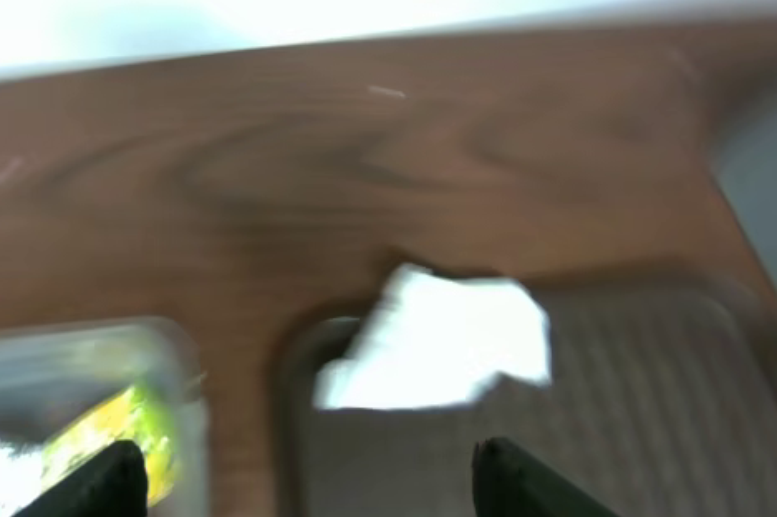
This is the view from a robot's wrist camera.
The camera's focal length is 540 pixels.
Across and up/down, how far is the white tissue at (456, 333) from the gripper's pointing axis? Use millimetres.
78 millimetres right, 82 millimetres down
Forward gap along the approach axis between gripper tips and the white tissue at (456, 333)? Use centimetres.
17.3 centimetres
